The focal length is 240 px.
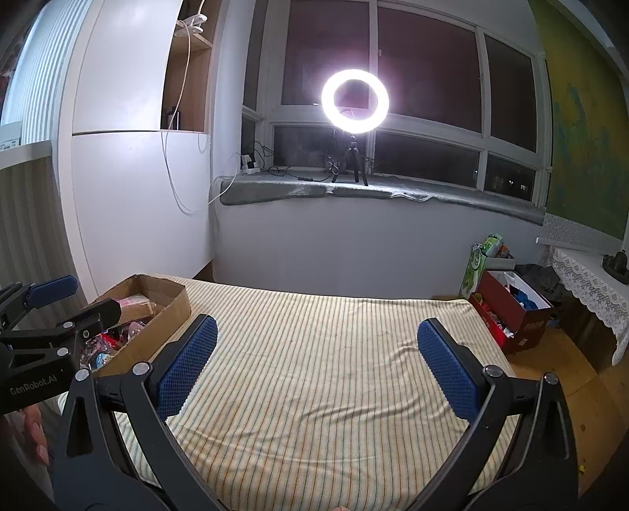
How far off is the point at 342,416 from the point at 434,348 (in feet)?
0.754

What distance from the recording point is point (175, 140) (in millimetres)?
600

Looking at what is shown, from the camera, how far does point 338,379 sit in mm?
310

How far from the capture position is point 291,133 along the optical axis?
149.4cm

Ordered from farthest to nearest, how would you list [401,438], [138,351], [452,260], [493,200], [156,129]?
[493,200] > [452,260] > [156,129] > [138,351] > [401,438]

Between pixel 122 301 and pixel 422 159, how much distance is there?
172.6 cm

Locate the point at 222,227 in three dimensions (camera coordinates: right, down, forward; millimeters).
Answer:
(-378, -88, 934)

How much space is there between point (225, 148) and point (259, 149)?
0.544m

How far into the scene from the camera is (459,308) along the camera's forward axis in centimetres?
46.1

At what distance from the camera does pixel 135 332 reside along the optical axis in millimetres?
304

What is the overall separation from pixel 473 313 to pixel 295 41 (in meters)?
1.835

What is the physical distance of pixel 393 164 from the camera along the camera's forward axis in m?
1.508

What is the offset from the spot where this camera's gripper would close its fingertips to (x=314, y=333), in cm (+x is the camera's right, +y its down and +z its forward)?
(-0.3, 11.1, 27.8)

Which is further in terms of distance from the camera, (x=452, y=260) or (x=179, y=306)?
(x=452, y=260)

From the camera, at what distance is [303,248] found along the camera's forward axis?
94.0cm

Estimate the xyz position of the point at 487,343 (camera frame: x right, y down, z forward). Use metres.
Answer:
(0.326, 0.179, 0.348)

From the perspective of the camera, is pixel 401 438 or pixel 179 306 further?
pixel 179 306

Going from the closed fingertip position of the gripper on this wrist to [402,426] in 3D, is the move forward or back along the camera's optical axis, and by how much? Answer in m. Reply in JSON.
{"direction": "forward", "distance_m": 0.100}

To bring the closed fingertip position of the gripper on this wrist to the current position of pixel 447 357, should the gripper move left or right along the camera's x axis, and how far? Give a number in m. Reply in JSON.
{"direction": "right", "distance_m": 0.051}

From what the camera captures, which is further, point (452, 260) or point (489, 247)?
point (452, 260)

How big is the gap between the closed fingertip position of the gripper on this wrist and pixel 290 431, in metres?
0.206

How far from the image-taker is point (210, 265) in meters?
0.980

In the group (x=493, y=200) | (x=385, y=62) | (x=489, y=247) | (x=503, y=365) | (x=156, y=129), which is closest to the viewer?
(x=503, y=365)

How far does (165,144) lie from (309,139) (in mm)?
1105

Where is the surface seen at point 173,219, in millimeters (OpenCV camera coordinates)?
(-445, -94, 666)

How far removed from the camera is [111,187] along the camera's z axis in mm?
390

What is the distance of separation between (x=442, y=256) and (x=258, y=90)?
4.830 feet
